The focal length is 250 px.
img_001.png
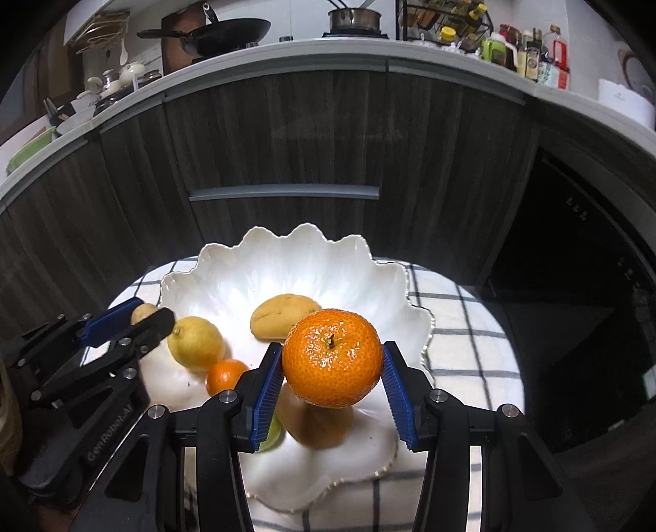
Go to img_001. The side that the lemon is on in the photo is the left.
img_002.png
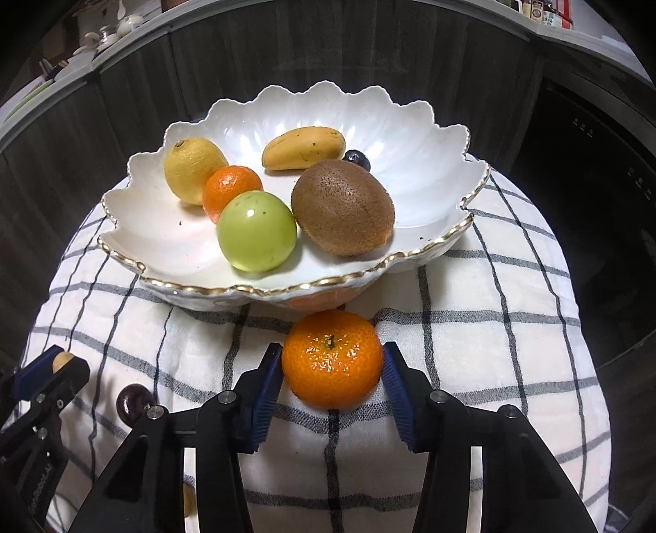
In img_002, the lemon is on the left.
